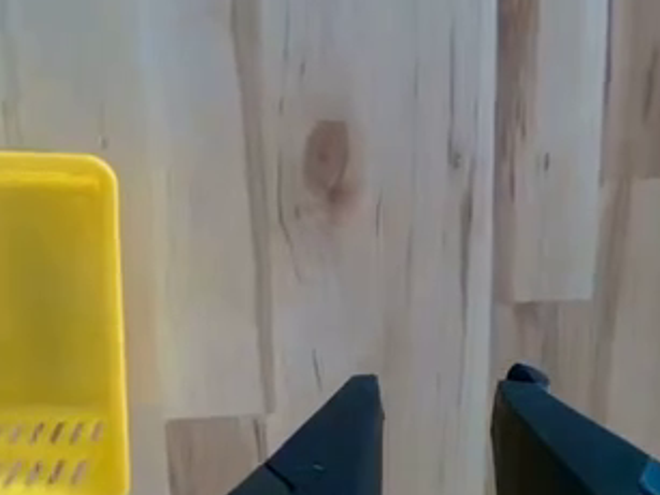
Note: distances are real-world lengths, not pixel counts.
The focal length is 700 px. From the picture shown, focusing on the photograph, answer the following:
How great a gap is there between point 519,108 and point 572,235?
0.056 meters

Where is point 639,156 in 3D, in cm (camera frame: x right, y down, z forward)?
(12.6, -3.7, 27.8)

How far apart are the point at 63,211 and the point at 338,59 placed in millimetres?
116

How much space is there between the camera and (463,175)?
27.4 cm

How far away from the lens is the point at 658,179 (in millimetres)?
280

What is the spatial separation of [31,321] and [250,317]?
0.268ft

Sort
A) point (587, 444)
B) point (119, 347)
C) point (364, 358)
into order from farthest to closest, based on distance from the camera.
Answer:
1. point (364, 358)
2. point (119, 347)
3. point (587, 444)

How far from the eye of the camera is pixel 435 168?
0.273 meters

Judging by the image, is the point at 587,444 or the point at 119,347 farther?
the point at 119,347

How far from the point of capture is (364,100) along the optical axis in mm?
267

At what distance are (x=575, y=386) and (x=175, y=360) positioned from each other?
0.548 feet

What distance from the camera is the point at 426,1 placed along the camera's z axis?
0.263 m

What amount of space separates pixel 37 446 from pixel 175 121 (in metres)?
0.128

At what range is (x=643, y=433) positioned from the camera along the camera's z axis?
29.8 centimetres

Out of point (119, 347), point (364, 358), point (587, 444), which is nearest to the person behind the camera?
point (587, 444)

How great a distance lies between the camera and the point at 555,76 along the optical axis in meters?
0.271

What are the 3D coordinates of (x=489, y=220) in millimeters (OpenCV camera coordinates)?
(64, -11, 278)

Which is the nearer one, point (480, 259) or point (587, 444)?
point (587, 444)

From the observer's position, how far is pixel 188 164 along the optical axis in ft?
0.872

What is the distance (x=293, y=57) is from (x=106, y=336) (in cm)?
12.4

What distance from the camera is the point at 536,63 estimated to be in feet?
0.885

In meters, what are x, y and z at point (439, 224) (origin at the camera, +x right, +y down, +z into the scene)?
(0.044, -0.009, 0.277)

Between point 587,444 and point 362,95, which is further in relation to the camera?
point 362,95
